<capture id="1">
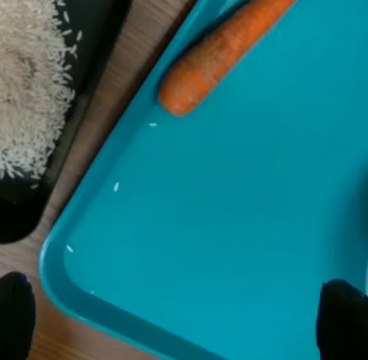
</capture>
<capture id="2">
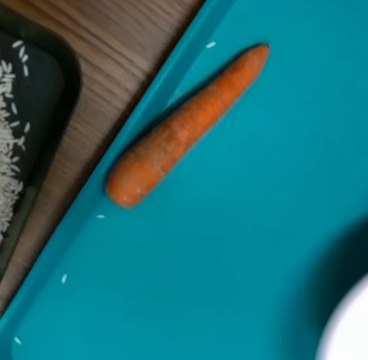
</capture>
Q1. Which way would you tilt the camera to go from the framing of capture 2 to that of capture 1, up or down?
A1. down

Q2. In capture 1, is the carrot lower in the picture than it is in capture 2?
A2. no

